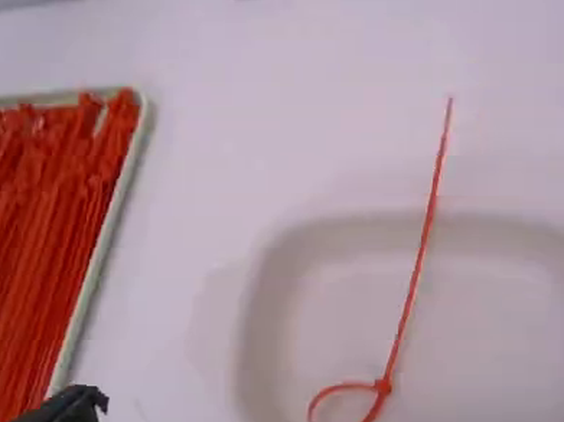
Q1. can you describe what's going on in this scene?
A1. a pale tray on the left is packed with red zip ties, lying side by side on a white surface. over on the right, one more red zip tie has been looped at one end and sits at a shallow white dish. a bit of something dark, probably the gripper, pokes in at the bottom left.

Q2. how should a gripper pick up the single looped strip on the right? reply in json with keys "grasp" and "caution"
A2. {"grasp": "pinch the straight part lightly from both sides, a bit above the loop", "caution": "it's thin and bendy, so close the jaws fully and don't tug the loop tighter"}

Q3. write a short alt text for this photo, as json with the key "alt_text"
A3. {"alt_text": "a red zip tie with a loop at one end over a pale dish, next to a tray full of more red zip ties"}

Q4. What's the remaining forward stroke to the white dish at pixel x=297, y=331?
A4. 7.6 inches

